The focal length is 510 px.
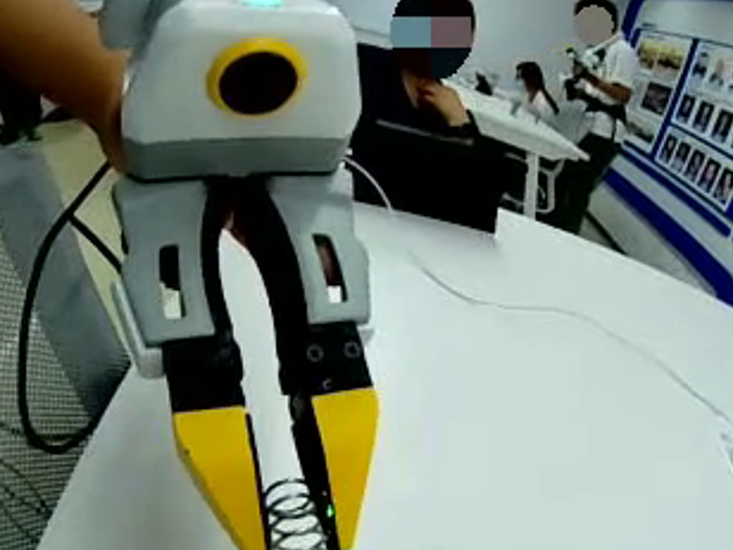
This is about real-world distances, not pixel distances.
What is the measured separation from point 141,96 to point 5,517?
244mm

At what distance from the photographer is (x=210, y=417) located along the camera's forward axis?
135 millimetres

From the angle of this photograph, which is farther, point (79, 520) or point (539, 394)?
point (539, 394)

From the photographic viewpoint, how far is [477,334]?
1.515ft

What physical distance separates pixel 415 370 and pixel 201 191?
265 millimetres

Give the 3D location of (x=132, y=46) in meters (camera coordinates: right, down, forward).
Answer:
(-0.074, -0.079, 0.141)

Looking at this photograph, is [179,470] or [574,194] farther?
[574,194]

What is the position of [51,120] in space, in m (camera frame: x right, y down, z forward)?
(-2.331, -1.295, 3.166)

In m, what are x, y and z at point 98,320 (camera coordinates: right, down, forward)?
(-0.171, 0.024, 0.288)

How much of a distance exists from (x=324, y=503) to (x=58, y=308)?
0.22 m

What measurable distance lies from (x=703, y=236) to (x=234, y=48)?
10.892ft

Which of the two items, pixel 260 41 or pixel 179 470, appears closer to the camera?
pixel 260 41

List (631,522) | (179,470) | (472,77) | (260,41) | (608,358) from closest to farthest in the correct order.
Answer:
(260,41) → (179,470) → (631,522) → (608,358) → (472,77)

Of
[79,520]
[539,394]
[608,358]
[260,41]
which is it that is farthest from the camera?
[608,358]

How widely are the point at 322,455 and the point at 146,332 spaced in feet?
0.21

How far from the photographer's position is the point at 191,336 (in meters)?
0.14

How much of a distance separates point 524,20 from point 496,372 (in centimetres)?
463.0

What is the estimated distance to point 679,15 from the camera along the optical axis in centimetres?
300.8

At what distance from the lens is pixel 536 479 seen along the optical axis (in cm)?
31.8

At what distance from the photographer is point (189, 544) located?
211 millimetres

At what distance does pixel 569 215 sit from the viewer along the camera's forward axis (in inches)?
98.32

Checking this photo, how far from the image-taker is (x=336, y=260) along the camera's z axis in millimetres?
167

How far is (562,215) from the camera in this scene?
98.30 inches
